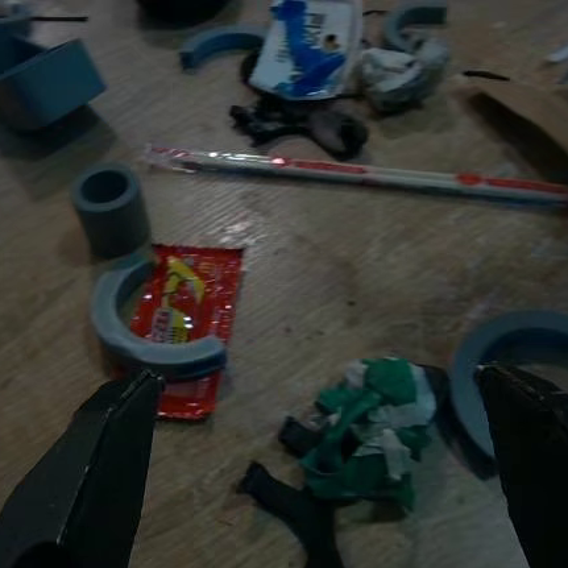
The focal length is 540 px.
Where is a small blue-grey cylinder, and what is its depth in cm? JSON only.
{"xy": [107, 194], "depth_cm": 22.4}
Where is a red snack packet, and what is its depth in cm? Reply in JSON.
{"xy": [189, 297], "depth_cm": 20.7}
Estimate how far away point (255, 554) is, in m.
0.16
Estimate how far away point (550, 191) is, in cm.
23.2
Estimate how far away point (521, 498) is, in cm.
8.8
